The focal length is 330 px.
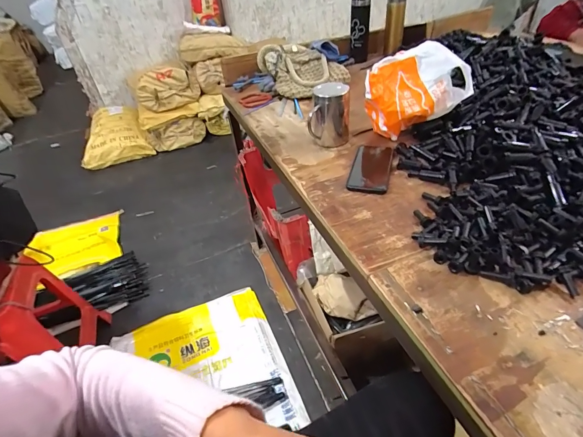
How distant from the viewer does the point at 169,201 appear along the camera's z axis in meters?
1.836

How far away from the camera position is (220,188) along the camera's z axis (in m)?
1.787

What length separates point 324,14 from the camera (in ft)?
7.624

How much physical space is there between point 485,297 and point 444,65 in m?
0.457

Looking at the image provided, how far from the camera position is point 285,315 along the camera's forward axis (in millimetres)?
1225

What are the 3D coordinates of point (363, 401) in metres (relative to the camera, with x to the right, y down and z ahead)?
(0.091, 0.234, 0.417)

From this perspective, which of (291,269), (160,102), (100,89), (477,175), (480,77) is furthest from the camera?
(100,89)

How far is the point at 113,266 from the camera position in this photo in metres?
1.439

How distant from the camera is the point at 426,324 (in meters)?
0.399

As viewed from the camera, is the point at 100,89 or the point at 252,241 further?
the point at 100,89

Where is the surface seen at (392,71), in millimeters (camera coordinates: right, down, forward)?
(201, -293, 651)

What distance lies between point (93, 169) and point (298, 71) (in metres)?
1.715

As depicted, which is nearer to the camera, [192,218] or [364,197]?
[364,197]

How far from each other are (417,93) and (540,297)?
1.437 feet

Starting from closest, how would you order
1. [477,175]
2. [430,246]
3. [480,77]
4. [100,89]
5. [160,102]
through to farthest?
[430,246] → [477,175] → [480,77] → [160,102] → [100,89]

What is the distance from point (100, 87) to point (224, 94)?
1.669 metres

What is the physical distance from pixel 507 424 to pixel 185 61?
88.43 inches

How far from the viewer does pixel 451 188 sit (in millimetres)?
578

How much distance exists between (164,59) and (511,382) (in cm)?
260.8

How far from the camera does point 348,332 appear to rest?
95.5 cm

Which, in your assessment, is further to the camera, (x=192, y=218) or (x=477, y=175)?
(x=192, y=218)

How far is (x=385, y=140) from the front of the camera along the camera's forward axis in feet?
2.397

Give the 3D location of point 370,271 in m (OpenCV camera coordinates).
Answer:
(0.113, 0.075, 0.467)
